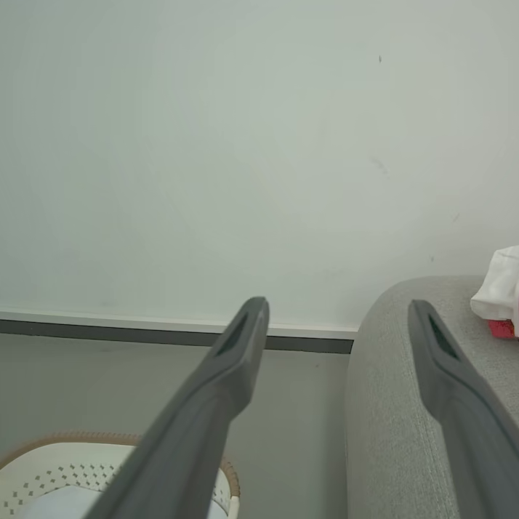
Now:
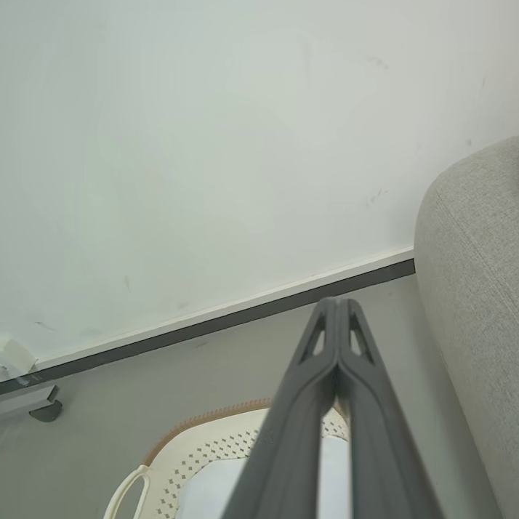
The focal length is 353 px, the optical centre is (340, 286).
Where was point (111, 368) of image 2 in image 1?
out of view
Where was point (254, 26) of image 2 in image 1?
[289, 93]
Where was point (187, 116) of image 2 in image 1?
[195, 137]
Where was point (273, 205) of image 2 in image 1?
[241, 245]
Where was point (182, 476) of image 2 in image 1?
[29, 492]
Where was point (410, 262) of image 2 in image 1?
[348, 343]
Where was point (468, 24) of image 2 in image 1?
[463, 169]
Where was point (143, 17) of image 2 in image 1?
[194, 40]
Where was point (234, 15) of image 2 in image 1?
[275, 77]
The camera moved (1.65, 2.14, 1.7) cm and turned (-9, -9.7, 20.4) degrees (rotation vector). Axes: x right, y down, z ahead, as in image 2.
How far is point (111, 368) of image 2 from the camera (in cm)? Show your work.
In image 1: out of view, so can't triangulate
Depth by eye ~ 91.5 cm
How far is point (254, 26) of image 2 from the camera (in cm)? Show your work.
In image 1: (289, 93)
Lens distortion: too large to triangulate
Depth by eye ~ 52.0 cm
